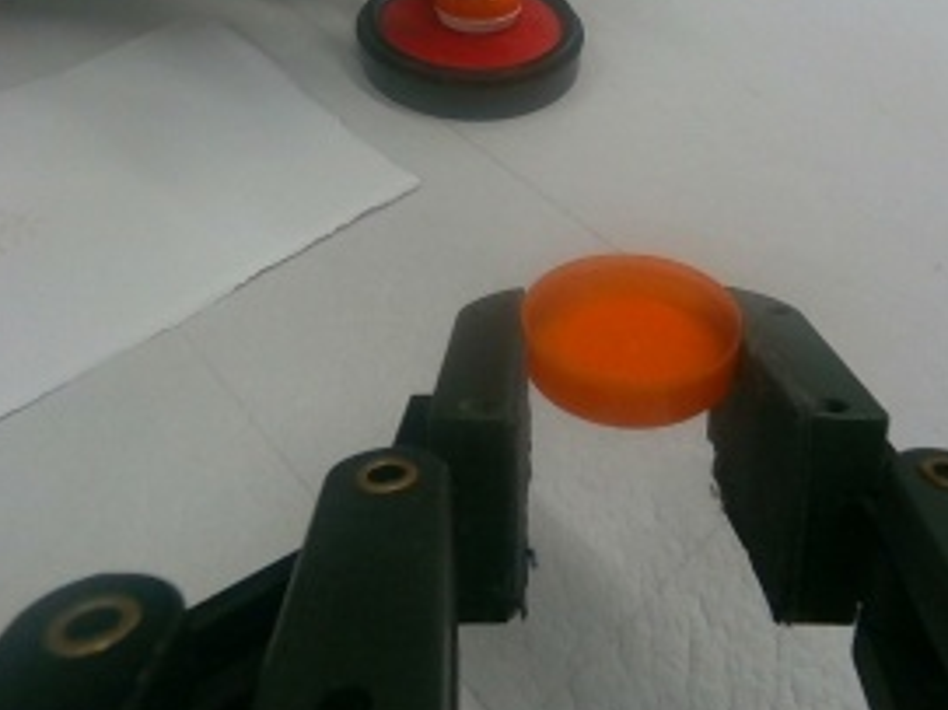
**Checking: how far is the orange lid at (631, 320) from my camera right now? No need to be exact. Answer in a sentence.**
I'd say 9 cm.

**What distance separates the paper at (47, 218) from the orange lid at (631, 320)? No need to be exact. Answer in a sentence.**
I'd say 16 cm.

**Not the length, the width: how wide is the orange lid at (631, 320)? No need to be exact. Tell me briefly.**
Looks like 2 cm.

